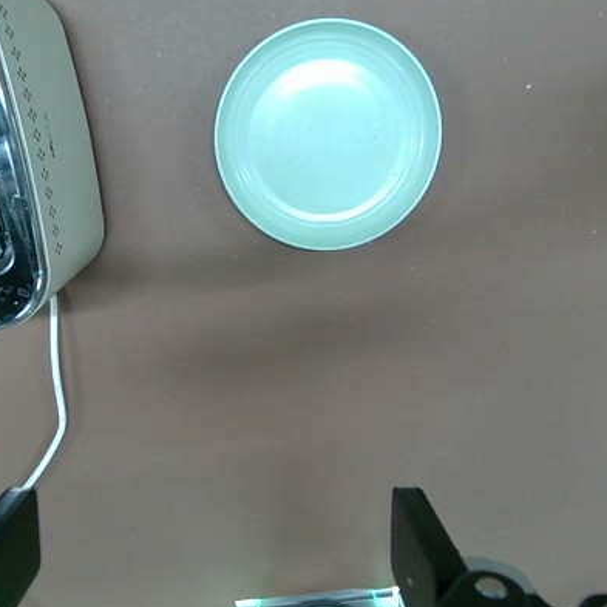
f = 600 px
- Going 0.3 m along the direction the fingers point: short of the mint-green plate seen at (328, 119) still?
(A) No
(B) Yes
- B
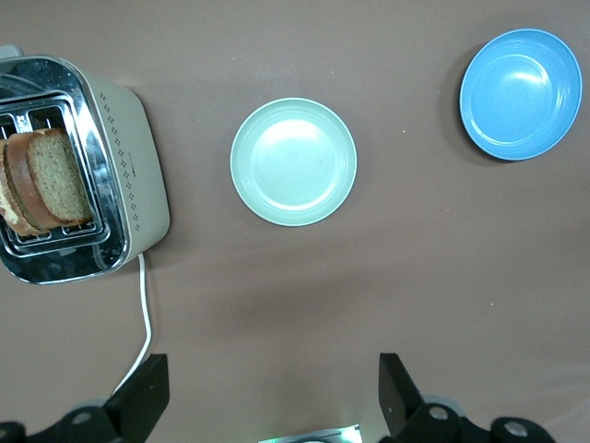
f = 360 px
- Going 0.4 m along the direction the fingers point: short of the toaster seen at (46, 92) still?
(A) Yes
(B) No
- B
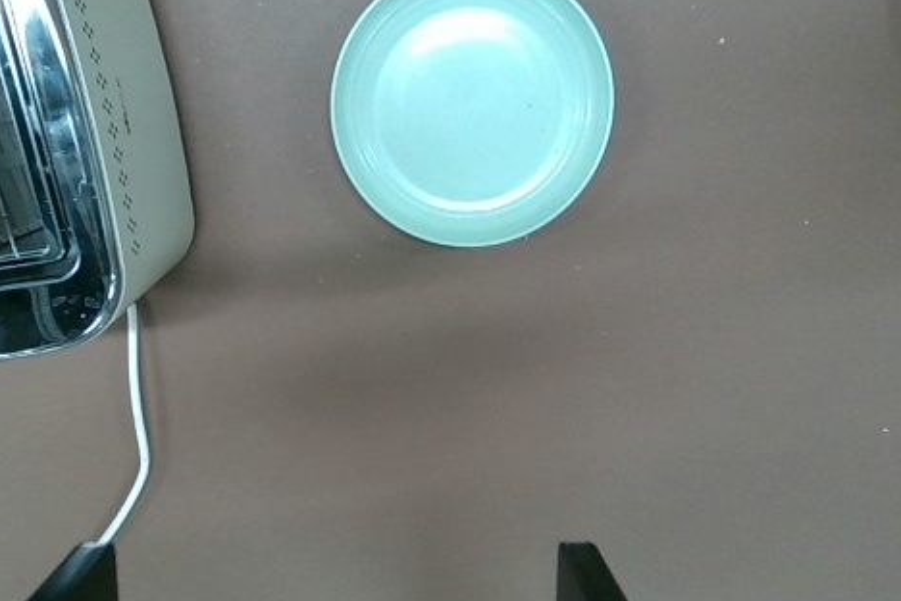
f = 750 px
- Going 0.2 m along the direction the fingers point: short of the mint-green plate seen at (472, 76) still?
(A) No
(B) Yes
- B
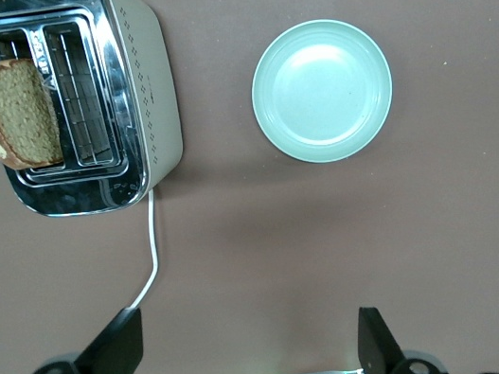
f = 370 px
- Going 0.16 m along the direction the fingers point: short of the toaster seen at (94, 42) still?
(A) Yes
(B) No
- A
